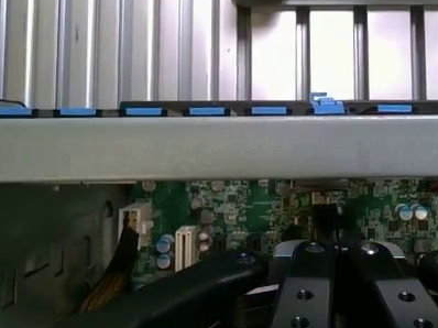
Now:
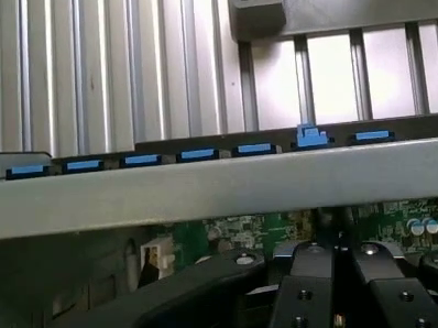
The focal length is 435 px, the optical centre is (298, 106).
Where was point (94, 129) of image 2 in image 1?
[74, 82]
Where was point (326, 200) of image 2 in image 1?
[347, 170]
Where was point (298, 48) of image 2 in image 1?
[300, 20]
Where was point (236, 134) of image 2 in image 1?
[229, 101]
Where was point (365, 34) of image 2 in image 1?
[370, 13]
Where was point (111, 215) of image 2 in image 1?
[113, 166]
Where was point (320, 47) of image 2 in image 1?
[323, 21]
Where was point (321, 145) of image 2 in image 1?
[342, 113]
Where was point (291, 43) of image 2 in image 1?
[292, 14]
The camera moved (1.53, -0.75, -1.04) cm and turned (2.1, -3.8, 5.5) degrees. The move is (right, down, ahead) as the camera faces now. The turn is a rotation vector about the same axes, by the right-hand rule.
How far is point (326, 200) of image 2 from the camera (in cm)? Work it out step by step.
Match in image 1: (347, 170)
Lens distortion: small
Without the rotation = (347, 170) rotated by (-2.1, 3.8, -5.5) degrees = (384, 181)
Parallax in x = 384 − 326 = 58 px
Pixels from centre = 384 − 298 = 86 px
Depth = (focal length × move right − pixels from centre × move ahead) ÷ parallax = (435 × 1.53 − 86 × (-1.04)) ÷ 58 = (665.55 − (-89.44)) ÷ 58 = 754.99 ÷ 58 = 13.0 cm
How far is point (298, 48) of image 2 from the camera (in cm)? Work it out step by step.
Match in image 1: (300, 20)
Lens distortion: small
Without the rotation = (300, 20) rotated by (-2.1, 3.8, -5.5) degrees = (321, 35)
Parallax in x = 321 − 298 = 23 px
Pixels from centre = 321 − 298 = 23 px
Depth = (focal length × move right − pixels from centre × move ahead) ÷ parallax = (435 × 1.53 − 23 × (-1.04)) ÷ 23 = (665.55 − (-23.92)) ÷ 23 = 689.47 ÷ 23 = 30.0 cm
